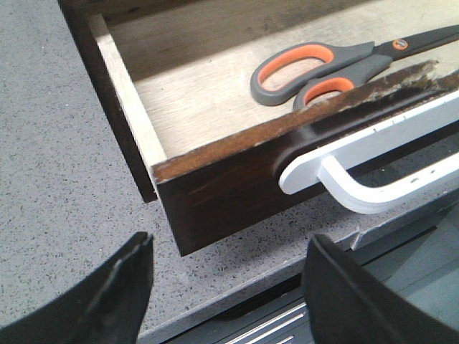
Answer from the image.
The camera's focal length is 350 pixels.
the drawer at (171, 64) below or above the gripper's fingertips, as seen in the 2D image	above
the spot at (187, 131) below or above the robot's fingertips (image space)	above
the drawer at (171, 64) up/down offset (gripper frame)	up: 0.042 metres
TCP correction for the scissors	right: 0.096 metres, then up: 0.042 metres
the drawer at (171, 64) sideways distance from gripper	left: 0.044 metres
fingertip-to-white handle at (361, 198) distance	0.070 metres
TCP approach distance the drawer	0.193 metres
